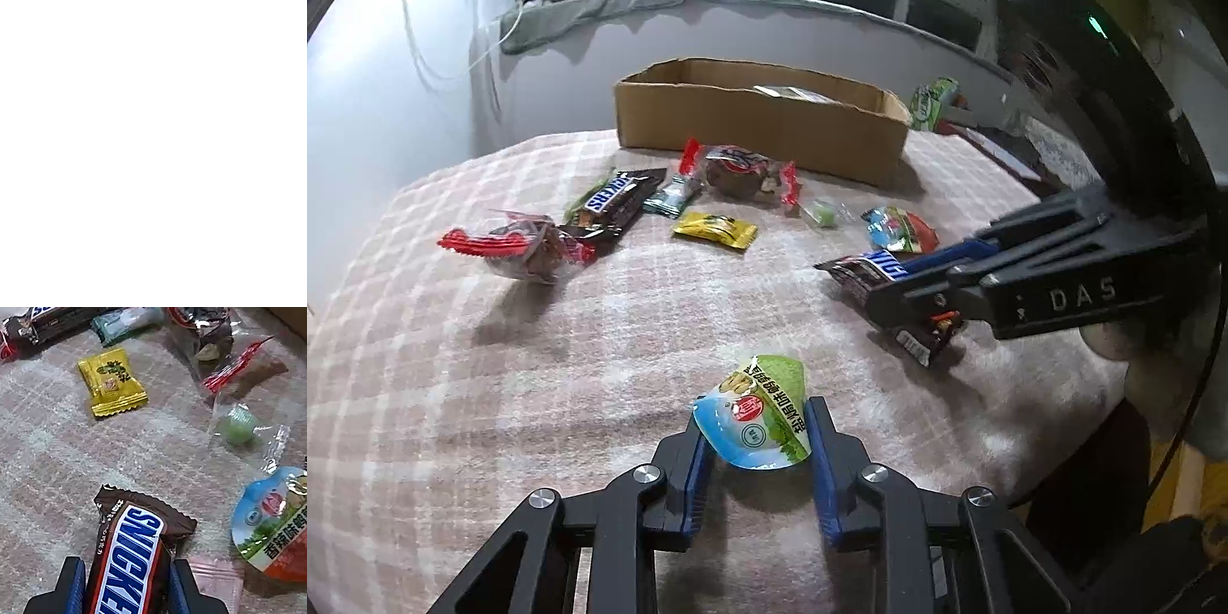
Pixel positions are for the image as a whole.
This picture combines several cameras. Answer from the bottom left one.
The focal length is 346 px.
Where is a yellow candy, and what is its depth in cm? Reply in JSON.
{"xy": [112, 382], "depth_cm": 17.0}
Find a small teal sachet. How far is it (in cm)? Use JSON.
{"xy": [128, 324], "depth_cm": 19.3}
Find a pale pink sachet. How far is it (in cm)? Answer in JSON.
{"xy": [218, 581], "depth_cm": 12.4}
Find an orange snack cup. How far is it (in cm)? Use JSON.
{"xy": [291, 527], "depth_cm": 11.1}
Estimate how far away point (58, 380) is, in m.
0.188
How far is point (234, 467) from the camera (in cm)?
14.6
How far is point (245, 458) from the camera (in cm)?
14.6
